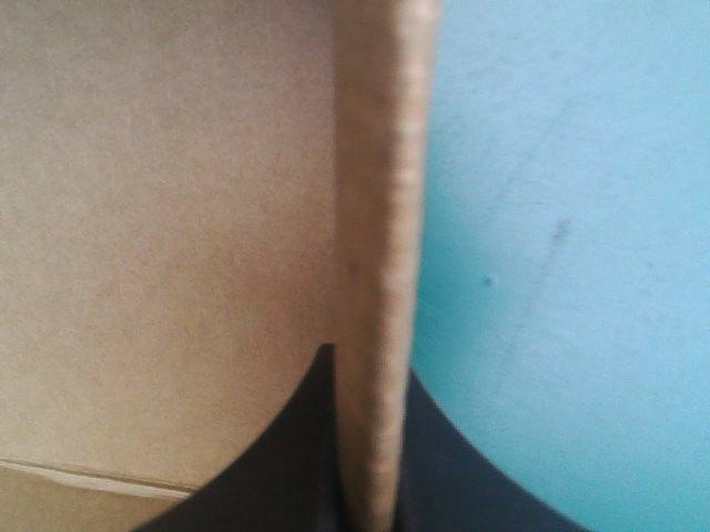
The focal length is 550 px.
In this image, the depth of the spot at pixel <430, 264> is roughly 0.255m.
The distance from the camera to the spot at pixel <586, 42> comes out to 0.233m.
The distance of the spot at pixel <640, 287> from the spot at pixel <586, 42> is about 0.108m.
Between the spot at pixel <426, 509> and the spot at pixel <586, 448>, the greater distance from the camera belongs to the spot at pixel <586, 448>.
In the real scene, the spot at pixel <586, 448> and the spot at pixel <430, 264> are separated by 0.110m, point to point.
